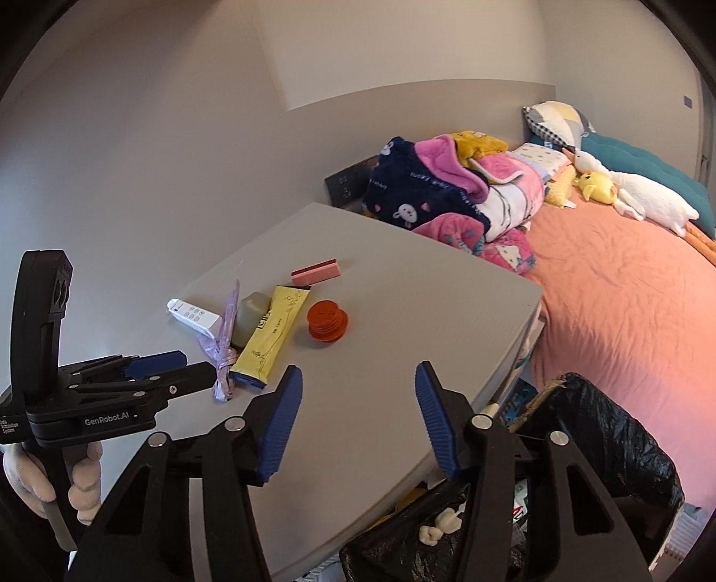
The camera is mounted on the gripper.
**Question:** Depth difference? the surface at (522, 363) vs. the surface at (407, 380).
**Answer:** 0.220 m.

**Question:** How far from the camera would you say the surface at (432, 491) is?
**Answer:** 0.235 m.

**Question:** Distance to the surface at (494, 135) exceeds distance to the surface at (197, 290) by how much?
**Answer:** 0.518 m.

